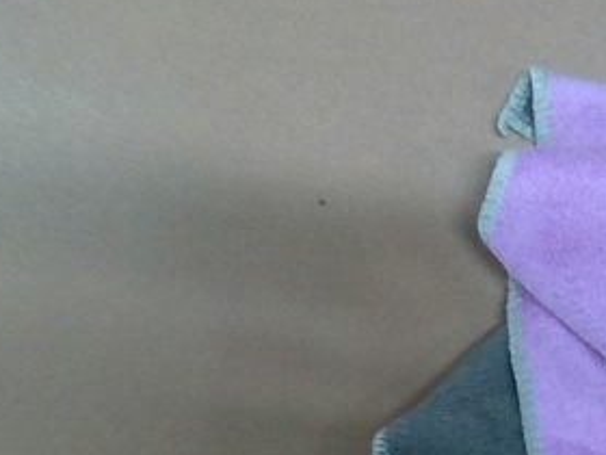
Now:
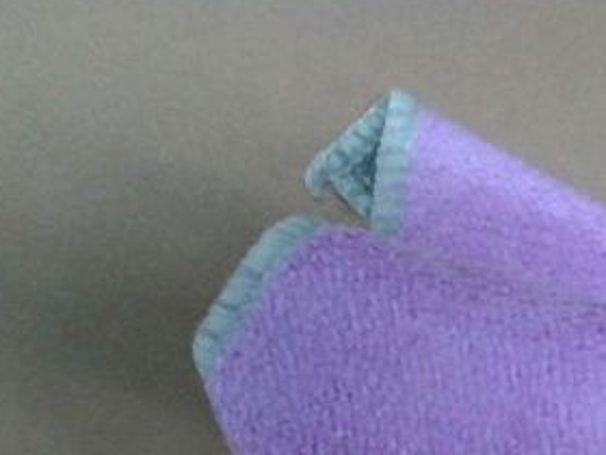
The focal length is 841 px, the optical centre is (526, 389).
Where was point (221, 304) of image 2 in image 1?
[487, 201]
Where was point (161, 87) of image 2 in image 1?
[411, 103]
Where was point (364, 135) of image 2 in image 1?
[520, 95]
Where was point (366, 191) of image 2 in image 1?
[529, 124]
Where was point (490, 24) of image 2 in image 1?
[568, 13]
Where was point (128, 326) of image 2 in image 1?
[430, 230]
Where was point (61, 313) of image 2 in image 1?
[396, 233]
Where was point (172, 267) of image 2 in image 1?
[442, 194]
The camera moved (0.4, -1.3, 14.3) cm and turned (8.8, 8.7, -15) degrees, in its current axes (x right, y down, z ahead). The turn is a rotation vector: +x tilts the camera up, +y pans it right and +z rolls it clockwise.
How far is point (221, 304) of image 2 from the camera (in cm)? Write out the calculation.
Match in image 1: (487, 201)
Lens distortion: small
With the camera's turn undone = (487, 201) rotated by (-8.8, -8.7, 15) degrees = (394, 310)
Parallax in x = 394 − 221 = 173 px
Pixels from centre = 394 − 526 = -132 px
Depth = (focal length × move right − pixels from centre × move ahead) / parallax = (841 × 0.4 − (-132) × 14.3) / 173 = (336.4 − (-1887.6)) / 173 = 2224 / 173 = 12.9 cm
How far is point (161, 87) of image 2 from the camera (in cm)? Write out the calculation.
Match in image 1: (411, 103)
Lens distortion: small
With the camera's turn undone = (411, 103) rotated by (-8.8, -8.7, 15) degrees = (347, 199)
Parallax in x = 347 − 161 = 186 px
Pixels from centre = 347 − 526 = -179 px
Depth = (focal length × move right − pixels from centre × move ahead) / parallax = (841 × 0.4 − (-179) × 14.3) / 186 = (336.4 − (-2559.7)) / 186 = 2896.1 / 186 = 15.6 cm
